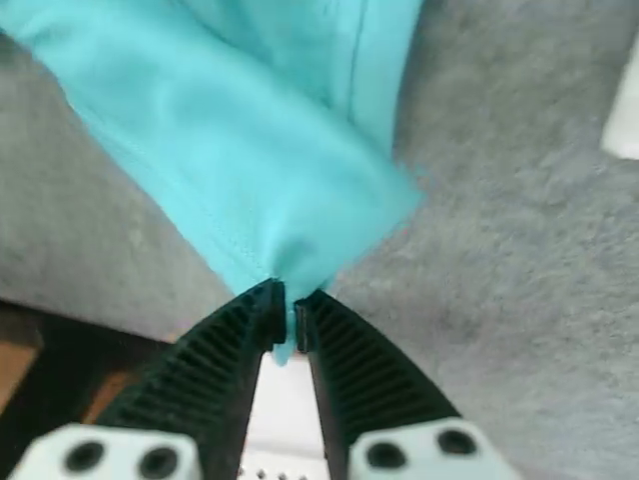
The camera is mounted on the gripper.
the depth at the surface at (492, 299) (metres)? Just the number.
0.217
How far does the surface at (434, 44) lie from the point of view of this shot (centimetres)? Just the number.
14.3
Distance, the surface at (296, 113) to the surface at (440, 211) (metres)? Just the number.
0.079
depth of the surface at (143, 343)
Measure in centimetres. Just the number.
26.8
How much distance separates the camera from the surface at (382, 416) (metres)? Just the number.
0.085
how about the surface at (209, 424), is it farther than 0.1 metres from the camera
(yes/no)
no
